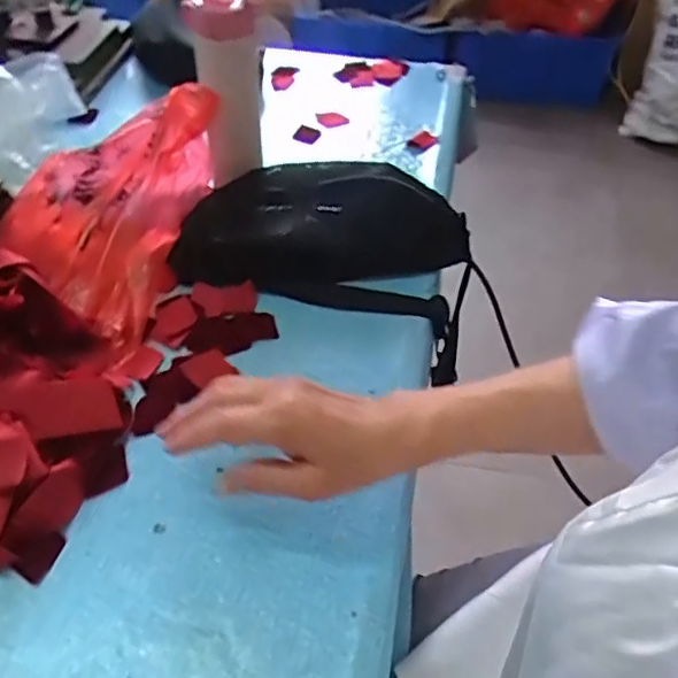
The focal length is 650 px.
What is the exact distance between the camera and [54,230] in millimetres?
599

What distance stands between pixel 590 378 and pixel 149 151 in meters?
0.456

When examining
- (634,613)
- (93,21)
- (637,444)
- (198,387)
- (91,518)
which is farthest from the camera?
(93,21)

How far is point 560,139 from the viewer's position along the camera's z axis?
216.7cm

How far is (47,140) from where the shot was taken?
75.8cm

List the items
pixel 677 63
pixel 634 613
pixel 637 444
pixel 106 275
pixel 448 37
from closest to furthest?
pixel 634 613 < pixel 637 444 < pixel 106 275 < pixel 677 63 < pixel 448 37

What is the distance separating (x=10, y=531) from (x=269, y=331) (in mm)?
259

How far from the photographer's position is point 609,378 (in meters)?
0.411

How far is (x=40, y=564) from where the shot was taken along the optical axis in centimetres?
43.7

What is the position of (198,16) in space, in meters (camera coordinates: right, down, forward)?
(-0.128, -0.294, 0.591)

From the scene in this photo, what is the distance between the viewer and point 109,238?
0.595 metres

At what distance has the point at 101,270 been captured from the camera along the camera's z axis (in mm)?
596

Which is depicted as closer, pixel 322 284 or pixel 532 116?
pixel 322 284

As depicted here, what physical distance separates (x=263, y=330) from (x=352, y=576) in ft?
0.785

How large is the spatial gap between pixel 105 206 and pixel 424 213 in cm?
30.3

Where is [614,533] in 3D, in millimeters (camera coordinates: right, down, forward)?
(114, 81, 270)

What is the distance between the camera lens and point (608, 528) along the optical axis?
274mm

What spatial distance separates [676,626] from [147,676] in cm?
30.3

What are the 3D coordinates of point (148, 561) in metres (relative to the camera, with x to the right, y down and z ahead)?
(-0.130, 0.152, 0.443)

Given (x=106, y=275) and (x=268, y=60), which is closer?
(x=106, y=275)

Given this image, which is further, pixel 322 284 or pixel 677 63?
pixel 677 63

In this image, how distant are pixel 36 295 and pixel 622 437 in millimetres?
443

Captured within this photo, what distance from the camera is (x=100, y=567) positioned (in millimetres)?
440
